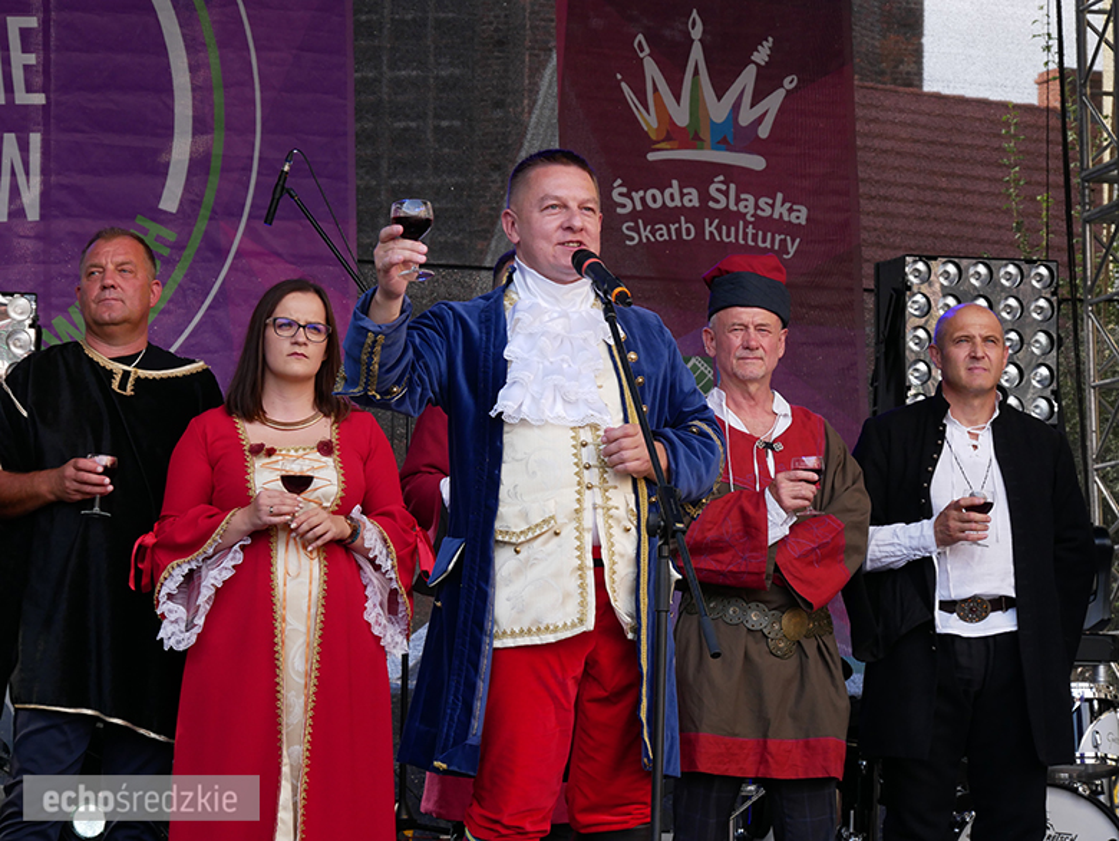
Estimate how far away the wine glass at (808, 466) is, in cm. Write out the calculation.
Edges: (806, 455), (812, 516)
Actual size ~ 14.0 cm
Apparent size = sqrt((812 - 806)**2 + (516 - 455)**2) = 61 px
Focal length ~ 3550 px
Depth = focal length * actual size / apparent size = 3550 * 14.0 / 61 = 814.8 cm
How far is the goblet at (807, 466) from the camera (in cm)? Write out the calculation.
Edges: (806, 455), (813, 517)
Actual size ~ 14.2 cm
Apparent size = sqrt((813 - 806)**2 + (517 - 455)**2) = 62 px
Depth = focal length * actual size / apparent size = 3550 * 14.2 / 62 = 813.1 cm
